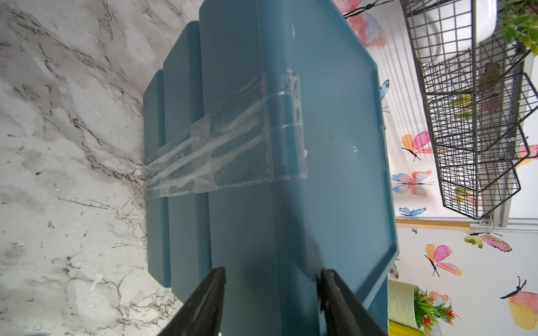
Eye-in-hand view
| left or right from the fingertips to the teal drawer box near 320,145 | right |
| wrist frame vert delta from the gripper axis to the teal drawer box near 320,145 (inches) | 2.0 up |
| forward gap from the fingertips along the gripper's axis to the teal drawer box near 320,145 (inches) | 1.5 |
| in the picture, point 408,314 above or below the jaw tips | below |
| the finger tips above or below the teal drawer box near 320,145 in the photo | below |
